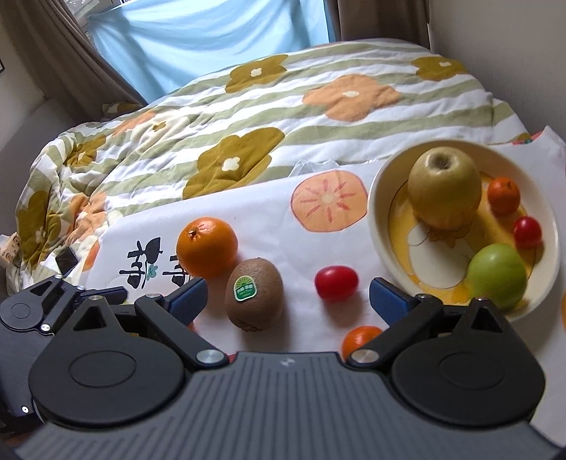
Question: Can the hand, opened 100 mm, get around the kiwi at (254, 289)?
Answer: Yes

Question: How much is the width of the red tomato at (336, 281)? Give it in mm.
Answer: 35

